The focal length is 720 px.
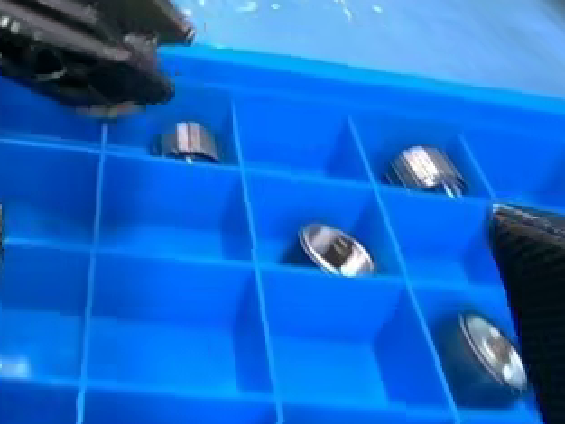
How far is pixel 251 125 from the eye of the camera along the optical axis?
31.5 cm

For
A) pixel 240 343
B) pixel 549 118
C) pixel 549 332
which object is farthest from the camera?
pixel 549 118

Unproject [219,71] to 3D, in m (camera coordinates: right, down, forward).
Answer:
(-0.026, -0.059, 0.297)

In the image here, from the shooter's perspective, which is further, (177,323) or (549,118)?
(549,118)

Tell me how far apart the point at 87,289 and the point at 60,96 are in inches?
2.53

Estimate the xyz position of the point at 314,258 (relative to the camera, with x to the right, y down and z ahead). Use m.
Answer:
(0.011, 0.017, 0.264)

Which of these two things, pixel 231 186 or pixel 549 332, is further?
pixel 231 186

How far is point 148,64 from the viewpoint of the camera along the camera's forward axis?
19.4cm

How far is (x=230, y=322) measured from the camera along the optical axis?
25.0 centimetres

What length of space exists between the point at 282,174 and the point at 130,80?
0.328 ft

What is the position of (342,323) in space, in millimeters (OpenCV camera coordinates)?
(20, 39, 260)

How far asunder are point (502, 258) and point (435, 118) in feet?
0.772

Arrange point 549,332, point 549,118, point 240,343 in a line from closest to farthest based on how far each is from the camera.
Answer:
1. point 549,332
2. point 240,343
3. point 549,118

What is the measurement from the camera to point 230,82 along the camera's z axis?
0.990 ft

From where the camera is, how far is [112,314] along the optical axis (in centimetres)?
24.0

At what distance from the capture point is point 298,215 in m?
0.289

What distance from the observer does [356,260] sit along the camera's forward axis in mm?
270

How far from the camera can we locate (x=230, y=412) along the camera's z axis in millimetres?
203

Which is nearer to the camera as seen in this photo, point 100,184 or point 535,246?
point 535,246

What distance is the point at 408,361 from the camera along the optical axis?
0.249m

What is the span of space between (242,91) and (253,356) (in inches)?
4.80

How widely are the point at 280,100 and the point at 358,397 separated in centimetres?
12.9

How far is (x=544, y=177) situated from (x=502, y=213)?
26.1 cm
